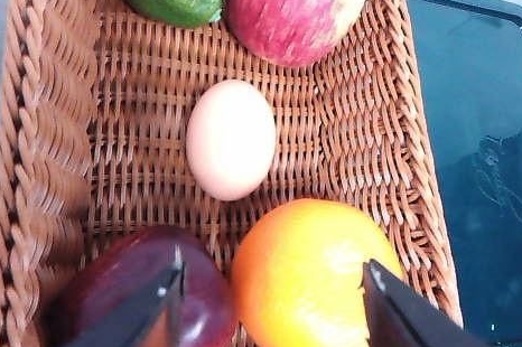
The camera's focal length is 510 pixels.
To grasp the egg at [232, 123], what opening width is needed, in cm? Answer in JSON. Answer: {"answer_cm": 4.3}
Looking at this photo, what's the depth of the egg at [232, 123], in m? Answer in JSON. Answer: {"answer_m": 0.239}
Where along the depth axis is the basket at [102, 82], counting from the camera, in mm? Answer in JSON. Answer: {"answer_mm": 259}
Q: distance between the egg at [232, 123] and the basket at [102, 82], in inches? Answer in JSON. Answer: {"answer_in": 2.9}
